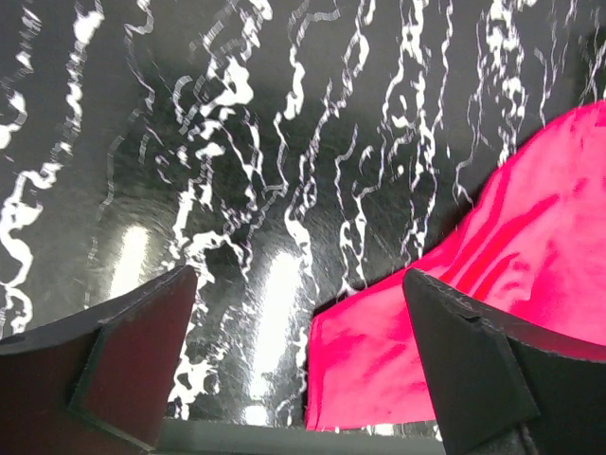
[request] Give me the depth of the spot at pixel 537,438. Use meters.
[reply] Looks like 0.068 meters.
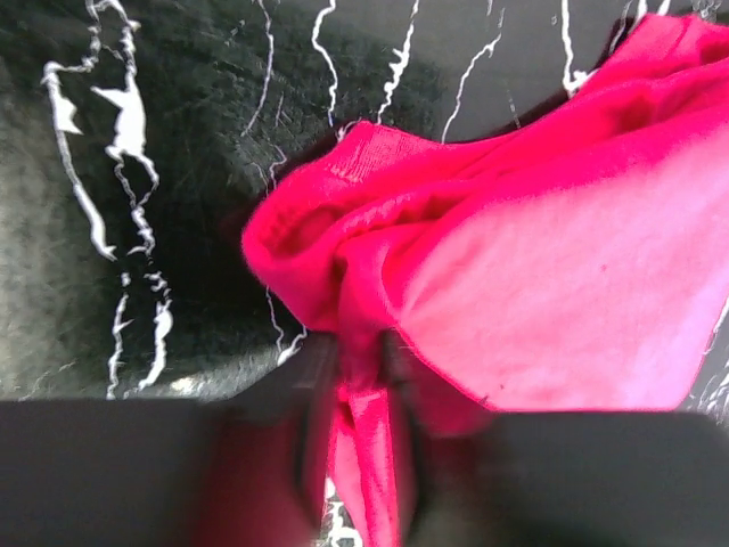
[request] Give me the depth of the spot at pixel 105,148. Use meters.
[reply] Looks like 0.103 meters.
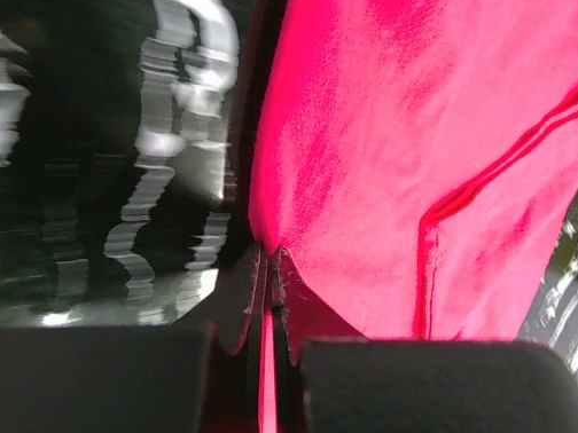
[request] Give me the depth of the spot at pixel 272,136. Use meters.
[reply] Looks like 0.132 meters.
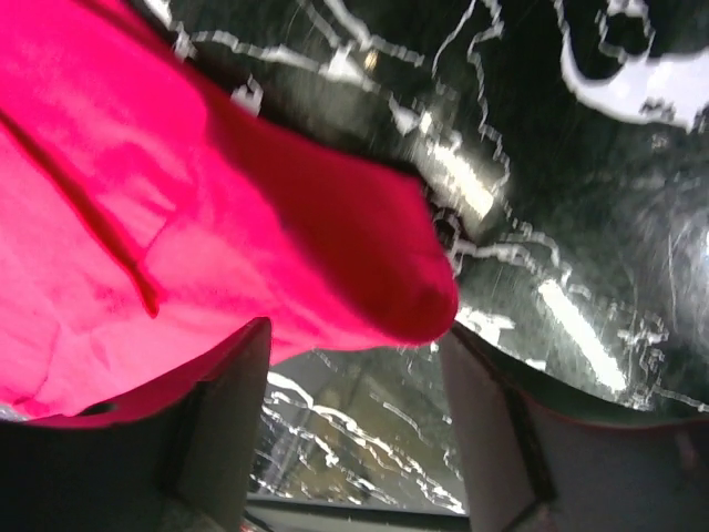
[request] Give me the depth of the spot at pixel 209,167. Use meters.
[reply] Looks like 0.120 meters.
